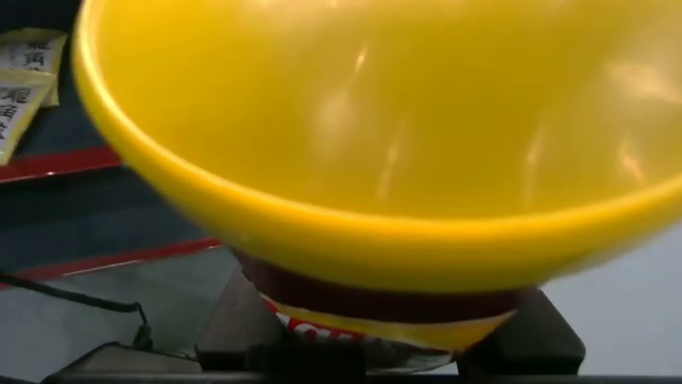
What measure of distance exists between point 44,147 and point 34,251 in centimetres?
47.3

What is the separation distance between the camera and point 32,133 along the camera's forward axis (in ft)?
2.004

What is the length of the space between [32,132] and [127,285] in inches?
20.84

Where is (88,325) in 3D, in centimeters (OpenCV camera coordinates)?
(-66.2, 35.5, 93.6)

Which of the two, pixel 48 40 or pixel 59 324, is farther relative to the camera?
pixel 59 324

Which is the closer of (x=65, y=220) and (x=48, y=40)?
(x=48, y=40)

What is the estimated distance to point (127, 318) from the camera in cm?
95.3

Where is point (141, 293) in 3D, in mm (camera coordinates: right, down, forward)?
(-551, 284, 985)

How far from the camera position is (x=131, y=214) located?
3.152 feet

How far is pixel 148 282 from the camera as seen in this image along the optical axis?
0.997 metres

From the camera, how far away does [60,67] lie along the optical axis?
0.670m

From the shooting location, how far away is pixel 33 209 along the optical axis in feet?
3.102

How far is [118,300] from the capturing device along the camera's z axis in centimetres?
97.4

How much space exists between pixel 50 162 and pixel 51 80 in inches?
6.09

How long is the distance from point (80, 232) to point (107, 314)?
9.18 inches

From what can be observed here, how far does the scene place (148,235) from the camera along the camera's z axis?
0.945 metres

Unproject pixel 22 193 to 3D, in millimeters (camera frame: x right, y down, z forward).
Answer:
(-857, 2, 958)

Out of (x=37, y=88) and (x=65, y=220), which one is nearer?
(x=37, y=88)

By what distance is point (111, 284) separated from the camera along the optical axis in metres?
0.986

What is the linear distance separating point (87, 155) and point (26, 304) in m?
0.614

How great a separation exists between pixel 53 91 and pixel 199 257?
1.818ft
